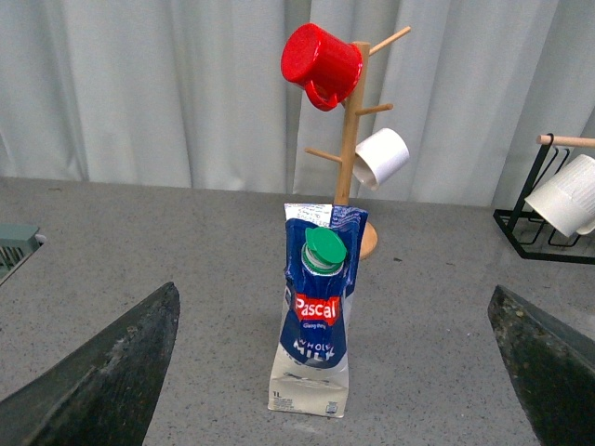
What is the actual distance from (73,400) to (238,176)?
0.67m

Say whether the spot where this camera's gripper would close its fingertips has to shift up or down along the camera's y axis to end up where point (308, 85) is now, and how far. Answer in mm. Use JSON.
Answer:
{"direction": "up", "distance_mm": 182}

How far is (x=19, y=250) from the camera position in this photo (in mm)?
555

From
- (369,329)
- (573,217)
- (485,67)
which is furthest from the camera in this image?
(485,67)

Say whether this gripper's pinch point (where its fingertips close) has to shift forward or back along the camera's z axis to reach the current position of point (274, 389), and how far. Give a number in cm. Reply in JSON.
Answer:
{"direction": "forward", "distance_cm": 23.9}

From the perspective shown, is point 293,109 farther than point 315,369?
Yes

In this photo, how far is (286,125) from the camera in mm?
655

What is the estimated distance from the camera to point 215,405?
0.36 meters

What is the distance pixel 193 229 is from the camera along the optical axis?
23.78 inches

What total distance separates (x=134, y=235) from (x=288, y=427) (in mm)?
387

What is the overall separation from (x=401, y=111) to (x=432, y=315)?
1.121ft

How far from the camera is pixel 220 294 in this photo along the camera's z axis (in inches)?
19.12

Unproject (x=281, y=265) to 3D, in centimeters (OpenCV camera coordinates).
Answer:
(-2.3, 5.3, 54.2)

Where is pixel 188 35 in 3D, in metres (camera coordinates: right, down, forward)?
(-0.174, -0.309, 0.588)

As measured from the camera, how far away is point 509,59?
0.57 meters

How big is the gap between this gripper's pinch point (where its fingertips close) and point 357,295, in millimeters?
410

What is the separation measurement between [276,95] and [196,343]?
1.344 ft

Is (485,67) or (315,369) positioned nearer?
(315,369)

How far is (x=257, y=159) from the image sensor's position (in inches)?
26.88

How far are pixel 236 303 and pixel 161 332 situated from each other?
39.5 cm

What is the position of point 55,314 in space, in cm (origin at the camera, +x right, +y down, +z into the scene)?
(-29.1, 10.3, 44.2)

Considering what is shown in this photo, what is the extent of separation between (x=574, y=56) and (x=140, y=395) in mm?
749

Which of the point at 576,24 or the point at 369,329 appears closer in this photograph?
the point at 369,329

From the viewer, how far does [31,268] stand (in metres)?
0.51

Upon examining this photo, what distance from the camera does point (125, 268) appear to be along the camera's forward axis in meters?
0.52

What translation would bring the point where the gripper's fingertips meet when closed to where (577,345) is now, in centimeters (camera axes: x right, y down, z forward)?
(4.8, 0.2, -2.7)

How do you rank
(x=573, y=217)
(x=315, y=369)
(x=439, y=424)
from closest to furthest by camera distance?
1. (x=315, y=369)
2. (x=439, y=424)
3. (x=573, y=217)
